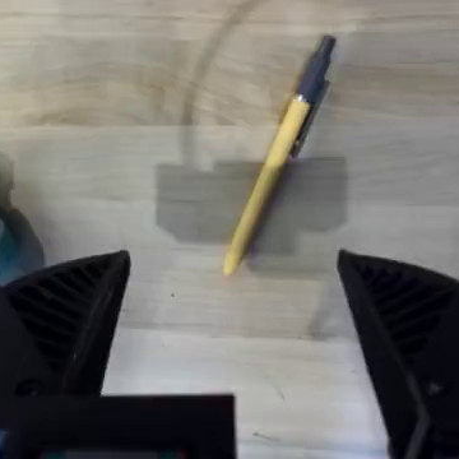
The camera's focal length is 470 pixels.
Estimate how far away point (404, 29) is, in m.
0.24
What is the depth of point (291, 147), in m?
0.26
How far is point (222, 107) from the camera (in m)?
0.26
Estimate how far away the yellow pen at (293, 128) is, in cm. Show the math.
Real size ≈ 14.6 cm
Opposite edges: (229, 275), (333, 37)
Size in pixels = √((333 - 229)² + (275 - 37)²) = 260 px
Depth = focal length · real size / size in pixels = 470 · 14.6 / 260 = 26.4 cm
